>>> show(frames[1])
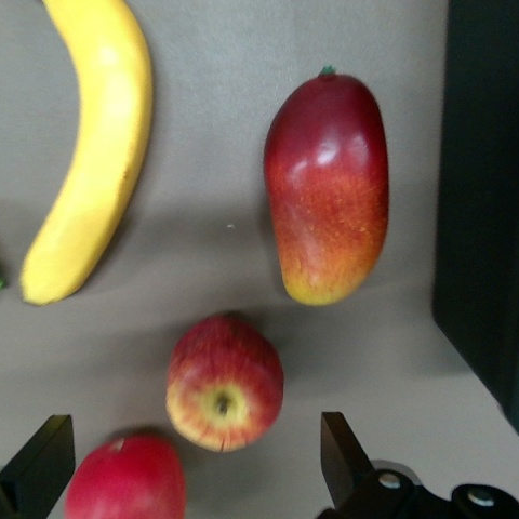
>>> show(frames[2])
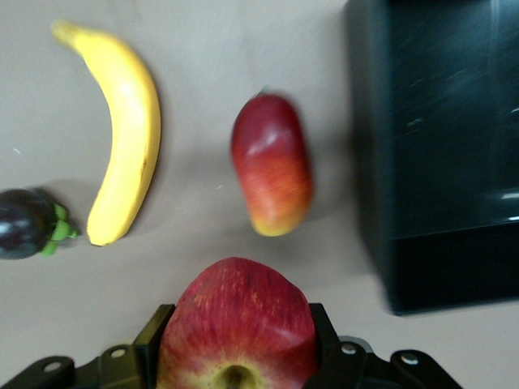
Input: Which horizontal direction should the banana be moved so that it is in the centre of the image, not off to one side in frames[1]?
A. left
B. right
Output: B.
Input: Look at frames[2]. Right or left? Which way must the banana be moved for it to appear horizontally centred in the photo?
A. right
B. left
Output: A.
